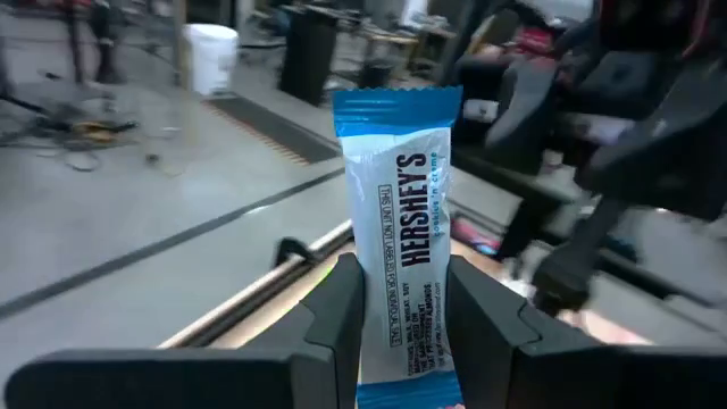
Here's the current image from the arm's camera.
> The point at x=107, y=227 or the point at x=26, y=161, farther from camera?
the point at x=26, y=161
> how far apart the point at x=198, y=183 and the point at x=482, y=261
(Unit: m)
2.06 metres
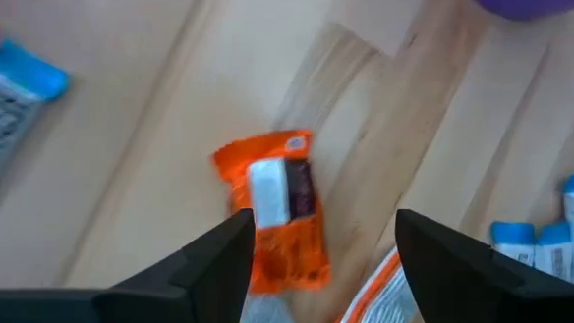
> The point at x=484, y=254 or the point at x=204, y=35, farther from camera?
the point at x=204, y=35
> how far apart the point at x=140, y=56 and the point at x=237, y=90
(Unit: m)
0.04 metres
